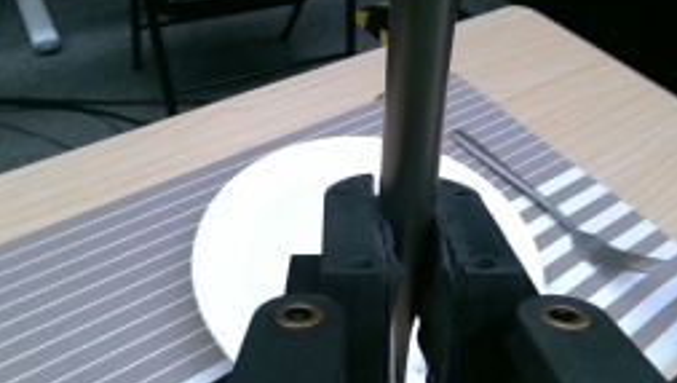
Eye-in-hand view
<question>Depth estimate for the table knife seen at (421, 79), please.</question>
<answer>In this image, the depth of the table knife seen at (421, 79) is roughly 7.7cm.</answer>
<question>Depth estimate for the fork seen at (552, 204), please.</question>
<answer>In this image, the depth of the fork seen at (552, 204) is roughly 43.7cm.</answer>
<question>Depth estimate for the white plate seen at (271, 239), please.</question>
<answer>In this image, the depth of the white plate seen at (271, 239) is roughly 37.7cm.</answer>
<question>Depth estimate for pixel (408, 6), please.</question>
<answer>In this image, the depth of pixel (408, 6) is roughly 7.3cm.</answer>
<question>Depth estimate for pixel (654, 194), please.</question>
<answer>In this image, the depth of pixel (654, 194) is roughly 46.0cm.</answer>
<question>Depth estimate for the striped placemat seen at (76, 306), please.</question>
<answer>In this image, the depth of the striped placemat seen at (76, 306) is roughly 35.3cm.</answer>
